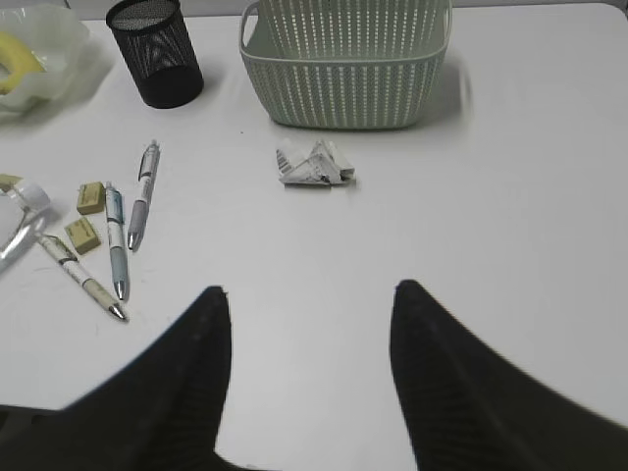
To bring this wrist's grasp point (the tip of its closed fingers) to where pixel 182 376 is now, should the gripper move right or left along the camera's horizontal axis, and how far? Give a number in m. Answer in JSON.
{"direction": "left", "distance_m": 0.021}

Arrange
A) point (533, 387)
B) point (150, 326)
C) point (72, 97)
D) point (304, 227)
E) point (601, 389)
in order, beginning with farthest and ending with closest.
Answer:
1. point (72, 97)
2. point (304, 227)
3. point (150, 326)
4. point (601, 389)
5. point (533, 387)

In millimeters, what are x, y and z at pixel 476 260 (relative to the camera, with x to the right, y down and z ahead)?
(132, 36, 397)

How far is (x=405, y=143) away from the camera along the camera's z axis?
494mm

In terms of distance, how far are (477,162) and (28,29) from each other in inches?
25.07

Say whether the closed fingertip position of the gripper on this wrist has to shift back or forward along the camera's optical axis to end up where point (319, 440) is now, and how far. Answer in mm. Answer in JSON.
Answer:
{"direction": "forward", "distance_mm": 202}

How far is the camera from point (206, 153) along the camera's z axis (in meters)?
0.515

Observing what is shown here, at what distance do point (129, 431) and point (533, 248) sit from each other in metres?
0.391

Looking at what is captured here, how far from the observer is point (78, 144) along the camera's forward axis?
1.789 ft

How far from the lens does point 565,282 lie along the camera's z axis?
0.376 meters

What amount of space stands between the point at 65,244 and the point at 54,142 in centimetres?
16.2

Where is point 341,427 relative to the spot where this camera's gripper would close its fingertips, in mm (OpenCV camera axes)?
(18, 116, 205)

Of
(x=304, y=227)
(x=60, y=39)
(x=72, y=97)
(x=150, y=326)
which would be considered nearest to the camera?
(x=150, y=326)

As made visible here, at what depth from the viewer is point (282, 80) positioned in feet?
1.536

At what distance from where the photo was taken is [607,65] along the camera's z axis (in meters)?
0.538

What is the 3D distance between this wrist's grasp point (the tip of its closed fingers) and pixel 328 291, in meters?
0.273

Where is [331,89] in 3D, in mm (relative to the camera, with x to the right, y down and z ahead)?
(14, -123, 466)

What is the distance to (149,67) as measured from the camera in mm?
536

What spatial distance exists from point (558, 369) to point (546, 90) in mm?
316

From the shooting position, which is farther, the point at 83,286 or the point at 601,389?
the point at 83,286

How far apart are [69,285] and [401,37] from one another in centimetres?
43.6

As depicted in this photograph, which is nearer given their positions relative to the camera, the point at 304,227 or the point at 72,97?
the point at 304,227

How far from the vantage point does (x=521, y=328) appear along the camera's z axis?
356 millimetres

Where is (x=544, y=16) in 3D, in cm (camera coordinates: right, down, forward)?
(28.8, -25.4, 61.3)

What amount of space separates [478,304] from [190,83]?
405 millimetres

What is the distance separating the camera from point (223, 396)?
114 mm

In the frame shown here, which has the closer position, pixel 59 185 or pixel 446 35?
pixel 446 35
